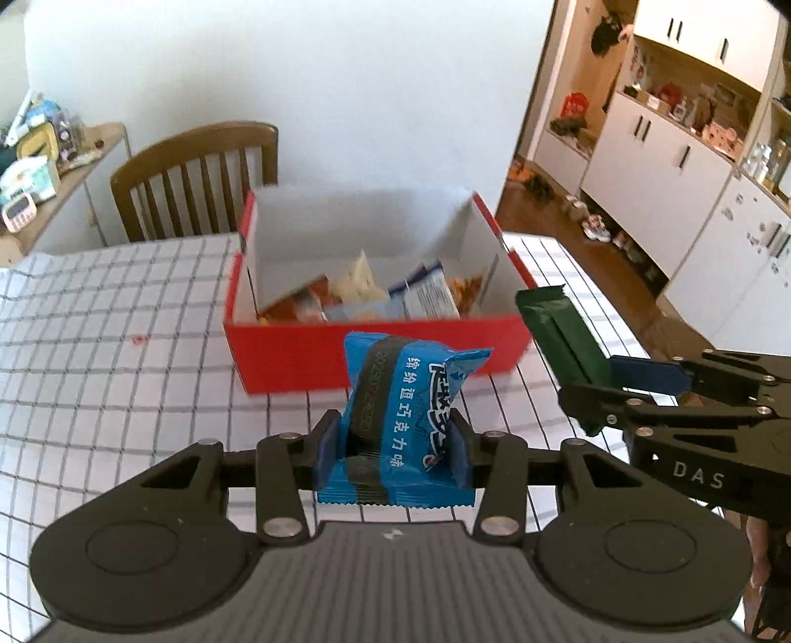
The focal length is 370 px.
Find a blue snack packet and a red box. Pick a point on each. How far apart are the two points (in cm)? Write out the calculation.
Blue snack packet: pixel (394, 429), depth ≈ 12.9 cm
Red box: pixel (297, 233), depth ≈ 44.1 cm
Difference in the image plane ≈ 19.5 cm
Depth difference = 44.1 − 12.9 = 31.2 cm
Total distance = √(difference in the image plane² + depth difference²) = √(19.5² + 31.2²) = 36.8 cm
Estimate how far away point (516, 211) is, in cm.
227.5
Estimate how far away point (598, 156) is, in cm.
201.8
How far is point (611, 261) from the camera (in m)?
2.049
